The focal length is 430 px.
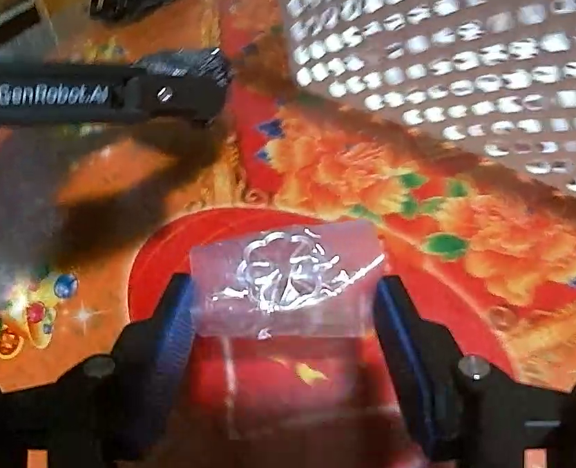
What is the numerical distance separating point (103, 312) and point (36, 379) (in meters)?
0.04

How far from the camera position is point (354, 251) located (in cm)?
12.2

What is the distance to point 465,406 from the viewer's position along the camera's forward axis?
0.07m

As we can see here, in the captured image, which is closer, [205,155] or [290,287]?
[290,287]

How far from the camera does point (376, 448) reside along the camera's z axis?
0.14 meters

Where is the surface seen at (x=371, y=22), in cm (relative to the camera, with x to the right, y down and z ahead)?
(3.8, -9.4, 17.1)

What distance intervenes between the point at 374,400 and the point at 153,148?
18.1 cm

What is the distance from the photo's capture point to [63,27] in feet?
1.22

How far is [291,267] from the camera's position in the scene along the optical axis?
0.384 ft

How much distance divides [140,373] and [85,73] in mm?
84

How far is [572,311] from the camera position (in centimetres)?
15.5

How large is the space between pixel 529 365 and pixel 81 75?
0.621 ft

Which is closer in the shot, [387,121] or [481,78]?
[481,78]

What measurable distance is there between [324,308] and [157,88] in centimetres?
10.3

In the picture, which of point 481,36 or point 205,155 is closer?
point 481,36

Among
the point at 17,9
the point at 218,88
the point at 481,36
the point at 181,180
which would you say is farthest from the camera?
the point at 17,9

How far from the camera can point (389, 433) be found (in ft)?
0.46

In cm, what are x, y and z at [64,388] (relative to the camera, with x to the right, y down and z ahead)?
(-4.2, 3.1, 7.0)

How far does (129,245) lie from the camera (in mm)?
196

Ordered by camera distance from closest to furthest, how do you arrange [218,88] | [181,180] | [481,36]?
[481,36]
[218,88]
[181,180]

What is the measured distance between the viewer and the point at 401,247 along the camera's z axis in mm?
185

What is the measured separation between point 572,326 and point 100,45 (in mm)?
402

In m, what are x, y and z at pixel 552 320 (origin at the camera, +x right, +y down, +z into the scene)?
(0.113, 0.041, 0.155)
